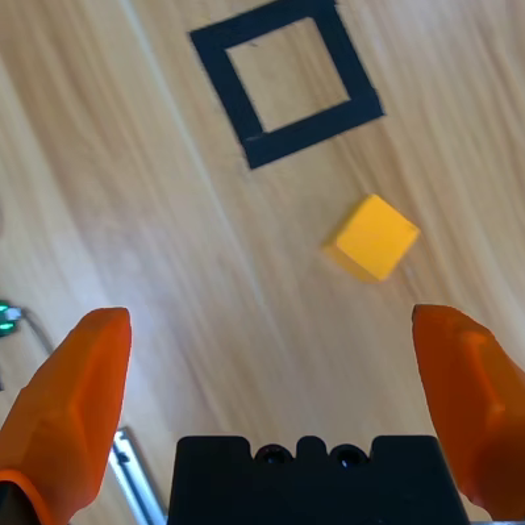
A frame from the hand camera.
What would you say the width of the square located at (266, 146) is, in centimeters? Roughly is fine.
~10 centimeters
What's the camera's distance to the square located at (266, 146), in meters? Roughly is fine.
~0.35 meters
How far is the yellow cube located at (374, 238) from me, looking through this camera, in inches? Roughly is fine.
~12 inches
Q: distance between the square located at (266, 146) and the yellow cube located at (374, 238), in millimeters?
~98 millimeters
